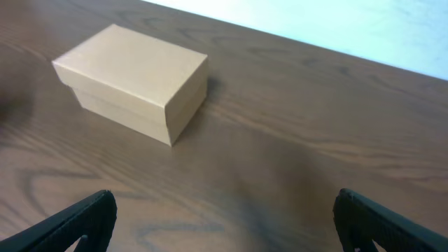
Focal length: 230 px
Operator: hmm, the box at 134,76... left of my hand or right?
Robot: From the hand's current position, the box at 134,76 is to the left.
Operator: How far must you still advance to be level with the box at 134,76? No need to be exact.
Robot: The approach-axis offset between the TCP and the box at 134,76 is 26 cm.
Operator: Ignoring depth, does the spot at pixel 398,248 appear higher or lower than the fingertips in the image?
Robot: The spot at pixel 398,248 is lower in the image.
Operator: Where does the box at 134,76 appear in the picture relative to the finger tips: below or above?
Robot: The box at 134,76 appears above the finger tips in the picture.
